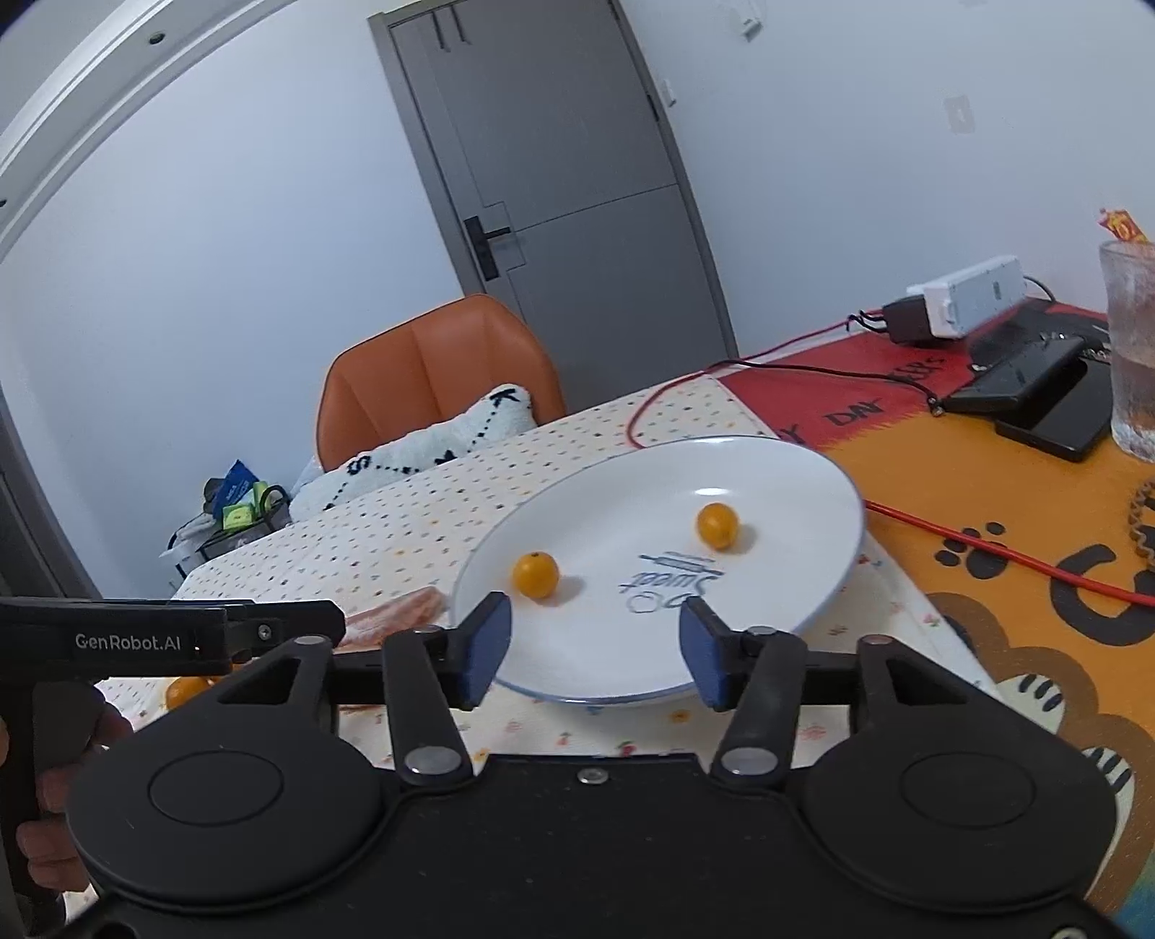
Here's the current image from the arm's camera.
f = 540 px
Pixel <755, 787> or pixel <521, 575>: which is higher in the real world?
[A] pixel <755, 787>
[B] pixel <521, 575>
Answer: A
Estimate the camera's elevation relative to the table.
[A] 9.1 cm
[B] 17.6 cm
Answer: B
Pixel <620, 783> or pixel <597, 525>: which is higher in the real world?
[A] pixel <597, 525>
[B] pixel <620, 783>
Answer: B
